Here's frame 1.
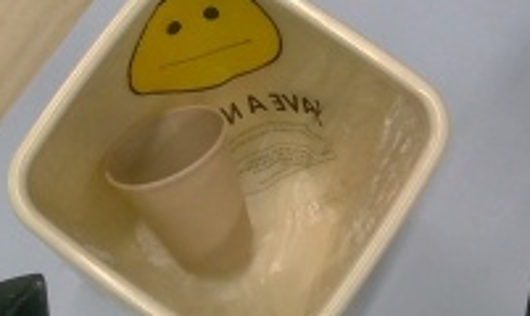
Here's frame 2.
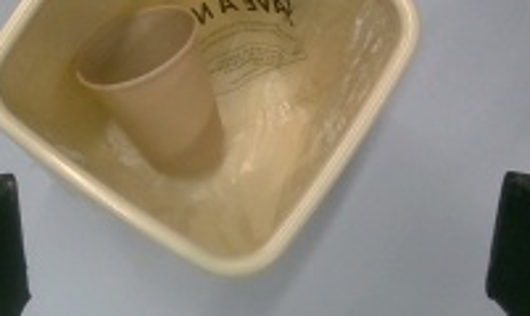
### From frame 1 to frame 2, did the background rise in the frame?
yes

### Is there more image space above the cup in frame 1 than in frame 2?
yes

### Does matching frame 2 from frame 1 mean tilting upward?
no

